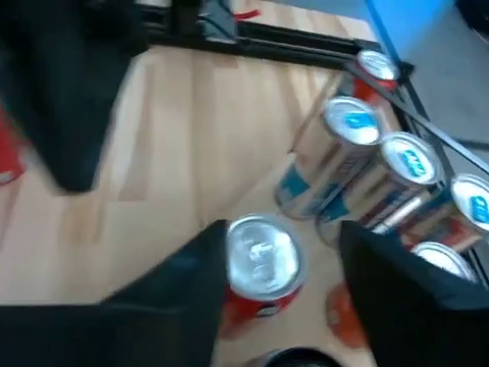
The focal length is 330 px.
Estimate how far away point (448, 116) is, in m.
2.18
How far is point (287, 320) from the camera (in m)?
0.30
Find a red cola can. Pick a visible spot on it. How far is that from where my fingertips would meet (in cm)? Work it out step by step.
Where the fingertips would meet: at (292, 237), depth ≈ 10.9 cm
Red cola can: at (262, 259), depth ≈ 19.4 cm
Forward = object depth − fingertip depth = 19.4 − 10.9 = 8.5 cm
Right of the fingertips ≈ -0.9 cm
Down from the fingertips ≈ 2.8 cm
Total distance = √(forward² + right² + down²) = √(8.5² + (-0.9)² + 2.8²) = 9.0 cm
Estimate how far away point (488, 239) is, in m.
0.25
